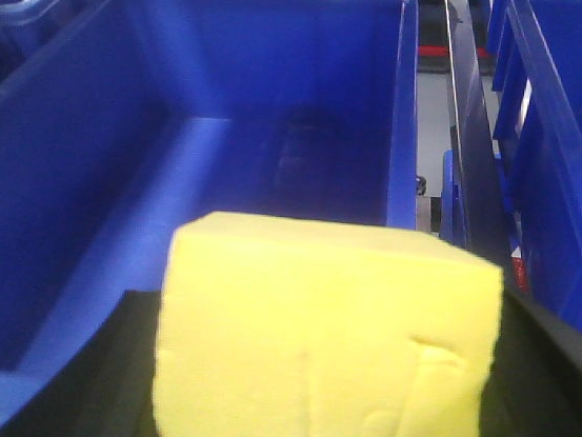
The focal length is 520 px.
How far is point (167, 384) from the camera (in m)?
0.079
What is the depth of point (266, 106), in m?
0.664
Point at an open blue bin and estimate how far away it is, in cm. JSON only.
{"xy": [287, 105], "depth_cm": 65.7}
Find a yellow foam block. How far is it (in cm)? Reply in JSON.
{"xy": [329, 336], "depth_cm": 7.7}
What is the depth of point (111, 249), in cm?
52.3
